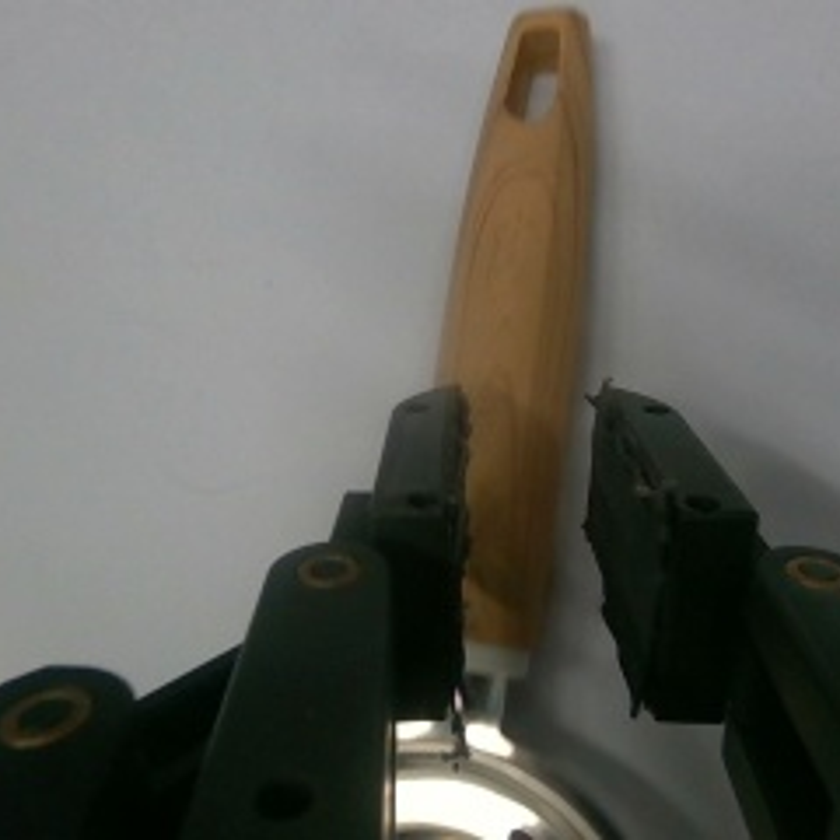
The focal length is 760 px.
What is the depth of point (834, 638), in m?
0.062
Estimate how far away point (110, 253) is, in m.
0.168
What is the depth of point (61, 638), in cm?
14.9
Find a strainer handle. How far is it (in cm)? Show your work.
Location: (519, 264)
Endpoints: (444, 332), (584, 342)
Apparent size = √((584 − 444)² + (342 − 332)²) = 140 px
Actual size ≈ 2.6 cm
Distance from the camera = focal length × actual size ÷ apparent size = 760 × 2.6 ÷ 140 = 14.1 cm
